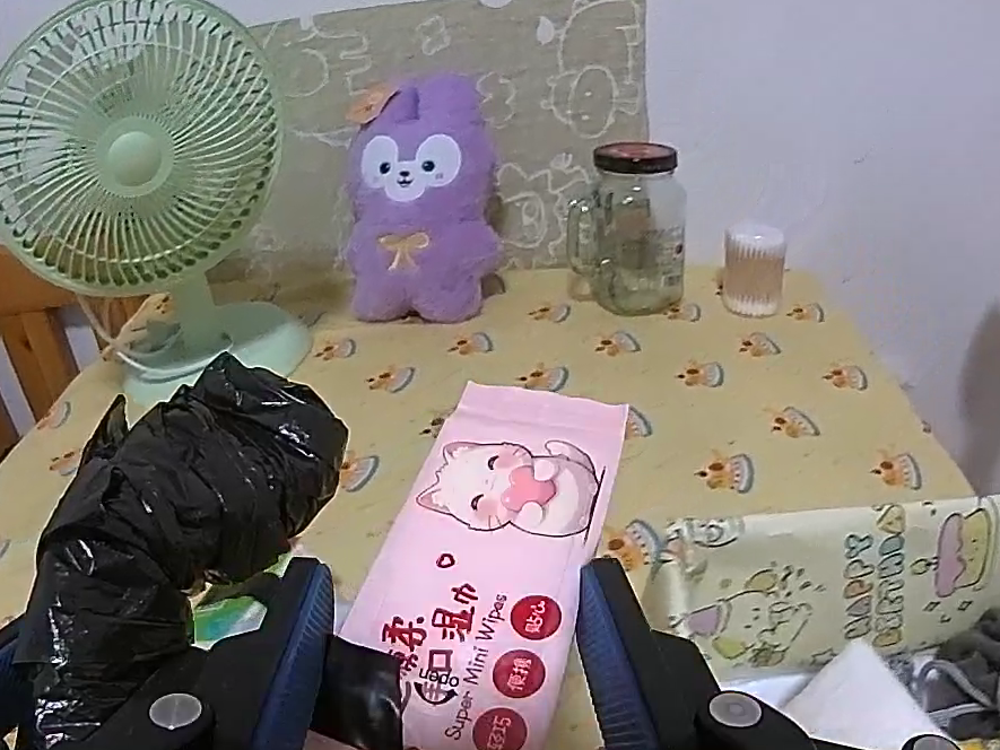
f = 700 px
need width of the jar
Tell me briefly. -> About 3.7 inches across.
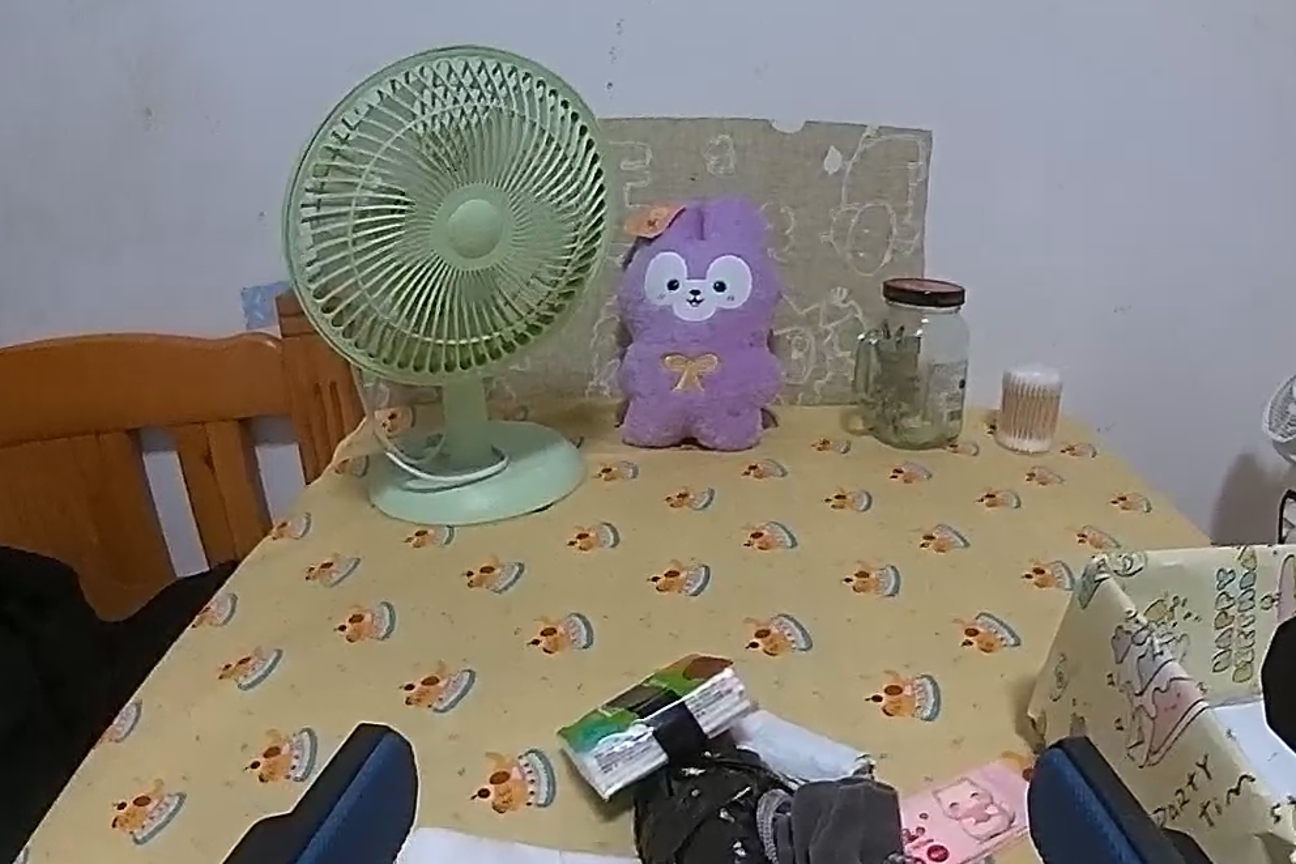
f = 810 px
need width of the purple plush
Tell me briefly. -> About 5.3 inches across.
